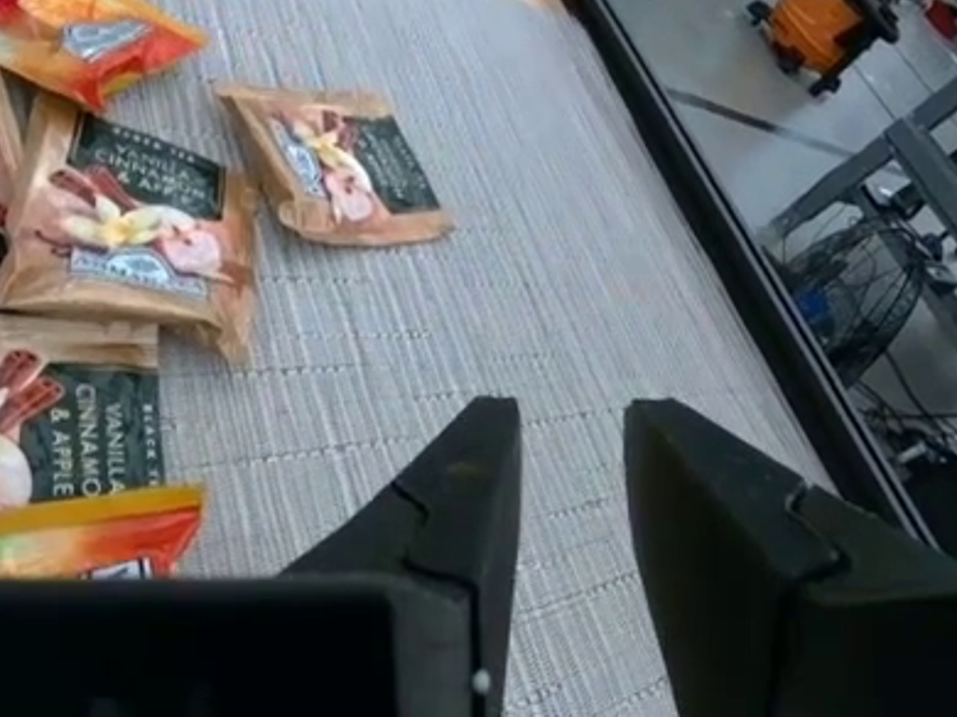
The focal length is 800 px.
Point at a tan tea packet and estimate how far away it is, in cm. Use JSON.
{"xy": [133, 214], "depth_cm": 21.2}
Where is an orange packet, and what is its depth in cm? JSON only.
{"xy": [25, 6], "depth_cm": 22.8}
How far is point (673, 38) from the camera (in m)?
3.111
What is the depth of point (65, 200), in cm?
20.2
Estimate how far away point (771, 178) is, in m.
2.842
